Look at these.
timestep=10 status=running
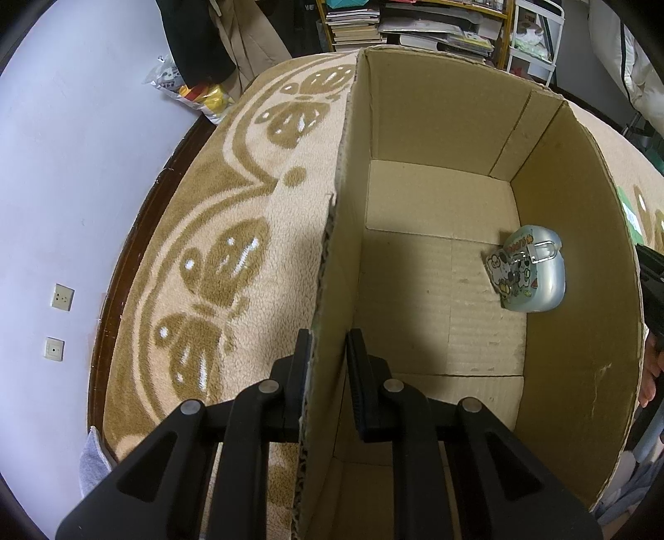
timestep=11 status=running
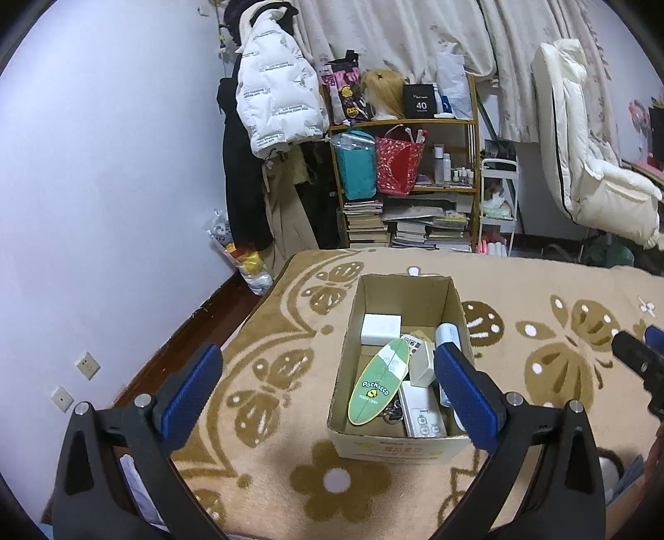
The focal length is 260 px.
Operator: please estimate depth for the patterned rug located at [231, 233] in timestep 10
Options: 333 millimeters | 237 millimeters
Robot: 237 millimeters
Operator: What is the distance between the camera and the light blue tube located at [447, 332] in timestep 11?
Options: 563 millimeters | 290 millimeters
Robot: 290 millimeters
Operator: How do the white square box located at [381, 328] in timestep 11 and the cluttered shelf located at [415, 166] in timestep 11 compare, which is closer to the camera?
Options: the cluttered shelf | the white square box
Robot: the white square box
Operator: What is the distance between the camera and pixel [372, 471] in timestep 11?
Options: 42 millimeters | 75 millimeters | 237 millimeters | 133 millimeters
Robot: 237 millimeters
